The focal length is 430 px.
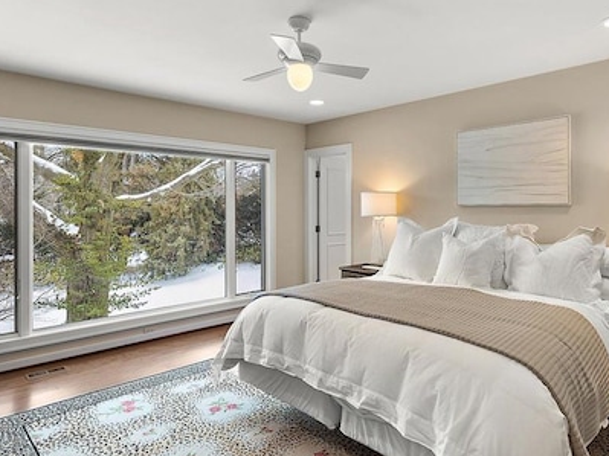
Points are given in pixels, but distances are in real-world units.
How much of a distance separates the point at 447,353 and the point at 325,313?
31.5 inches

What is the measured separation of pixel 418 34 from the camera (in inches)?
106

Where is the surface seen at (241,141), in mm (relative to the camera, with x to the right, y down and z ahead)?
(-707, -1029, 5114)

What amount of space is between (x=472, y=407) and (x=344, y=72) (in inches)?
75.8

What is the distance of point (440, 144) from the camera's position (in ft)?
13.8

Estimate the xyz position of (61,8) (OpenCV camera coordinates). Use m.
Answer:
(-1.33, -1.23, 2.50)

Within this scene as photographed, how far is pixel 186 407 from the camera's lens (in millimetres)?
3030

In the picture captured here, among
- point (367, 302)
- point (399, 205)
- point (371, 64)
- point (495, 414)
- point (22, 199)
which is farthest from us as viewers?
point (399, 205)

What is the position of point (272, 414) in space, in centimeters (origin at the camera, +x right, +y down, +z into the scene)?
(-19, 120, 289)

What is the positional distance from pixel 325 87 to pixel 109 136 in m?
2.08

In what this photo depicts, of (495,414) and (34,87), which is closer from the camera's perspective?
(495,414)

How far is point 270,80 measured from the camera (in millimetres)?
3752

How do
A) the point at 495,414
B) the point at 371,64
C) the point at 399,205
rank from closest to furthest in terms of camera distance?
the point at 495,414 < the point at 371,64 < the point at 399,205

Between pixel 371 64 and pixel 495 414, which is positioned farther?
pixel 371 64

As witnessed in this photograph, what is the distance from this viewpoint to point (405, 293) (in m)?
2.79

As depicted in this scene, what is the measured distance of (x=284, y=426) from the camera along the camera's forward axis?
8.95ft

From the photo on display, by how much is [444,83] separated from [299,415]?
2.98 meters

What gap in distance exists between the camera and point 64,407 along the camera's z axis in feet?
10.2

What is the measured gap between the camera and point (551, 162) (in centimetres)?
333

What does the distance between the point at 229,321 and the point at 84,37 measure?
3.33 meters

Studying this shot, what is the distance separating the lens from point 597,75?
3074 millimetres

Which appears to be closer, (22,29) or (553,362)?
(553,362)

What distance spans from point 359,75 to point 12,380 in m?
3.51
